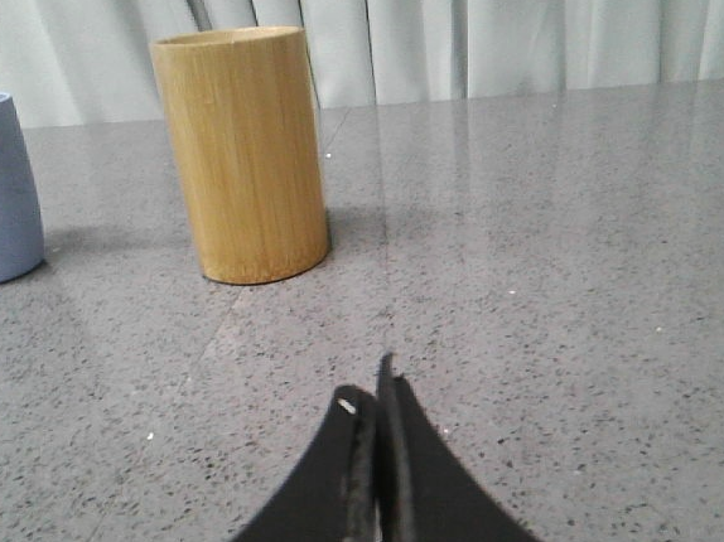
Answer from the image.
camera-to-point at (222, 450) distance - 23.8 cm.
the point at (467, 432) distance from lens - 23.3 cm.
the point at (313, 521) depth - 7.2 cm.
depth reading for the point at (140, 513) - 21.4 cm.
